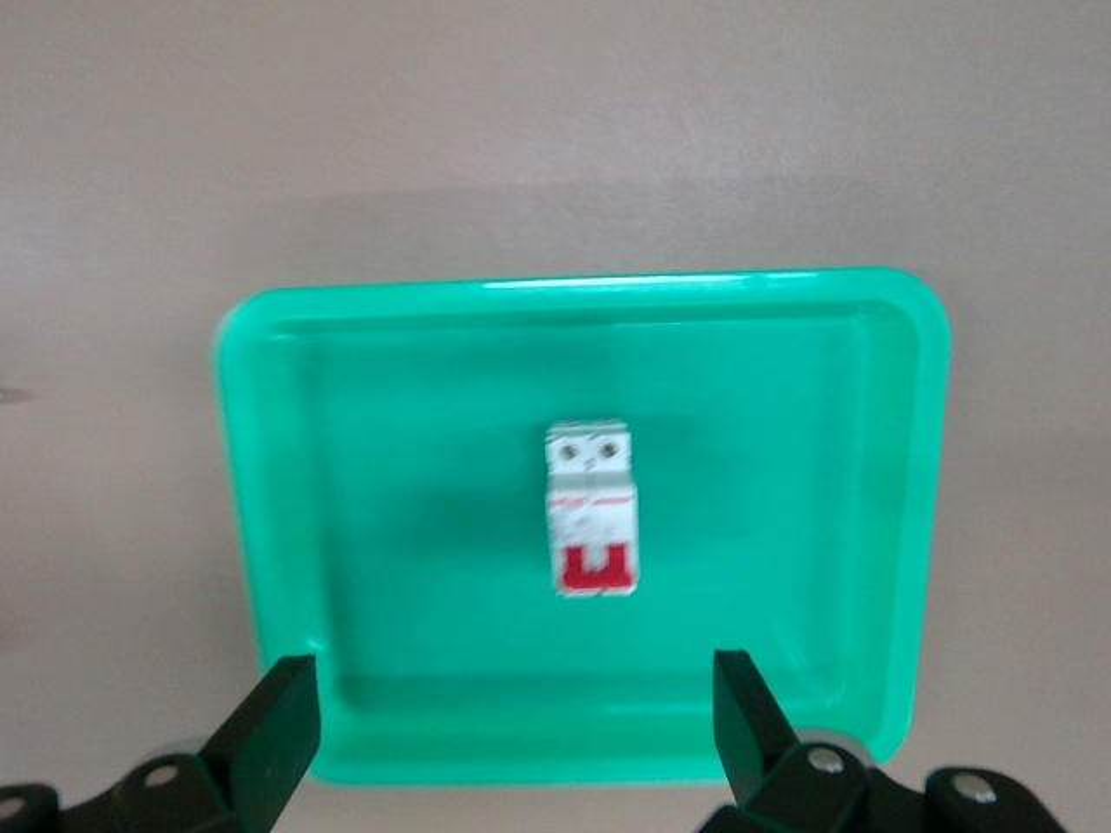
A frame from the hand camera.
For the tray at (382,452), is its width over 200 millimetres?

Yes

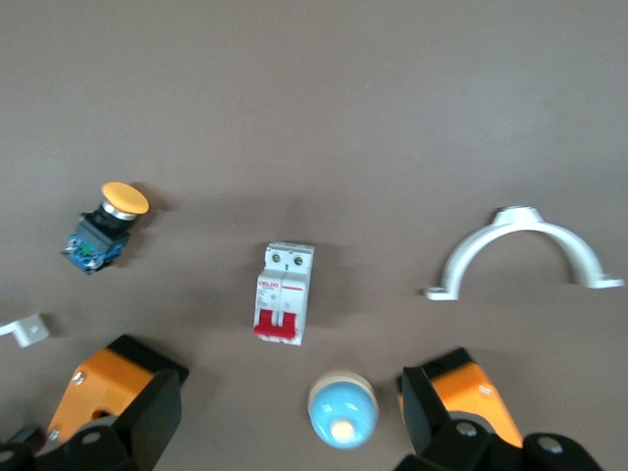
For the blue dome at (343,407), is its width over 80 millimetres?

No

